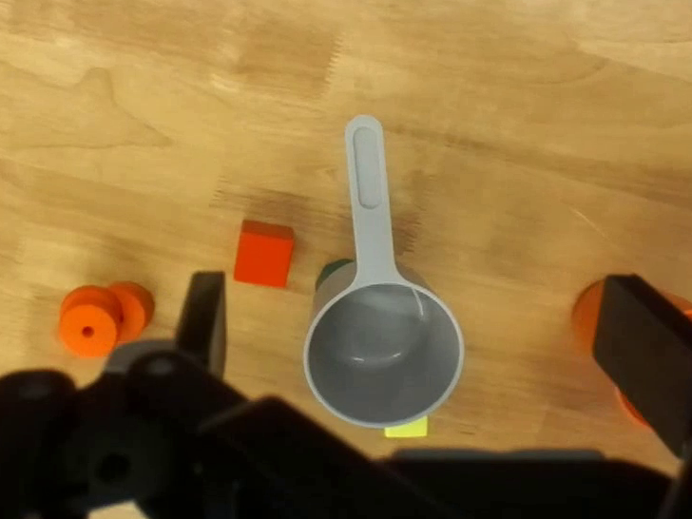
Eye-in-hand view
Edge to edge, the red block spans 3.3 centimetres.
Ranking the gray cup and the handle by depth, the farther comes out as the gray cup.
